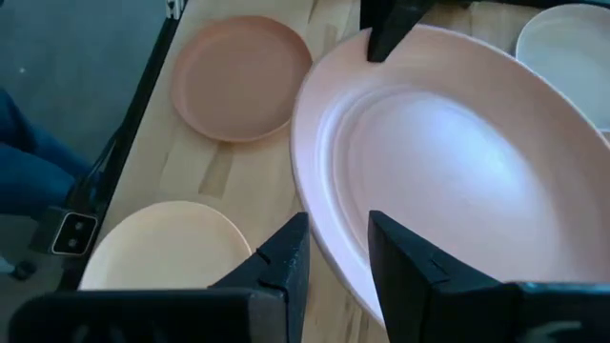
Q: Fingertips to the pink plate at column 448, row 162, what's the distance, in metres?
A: approx. 0.106 m
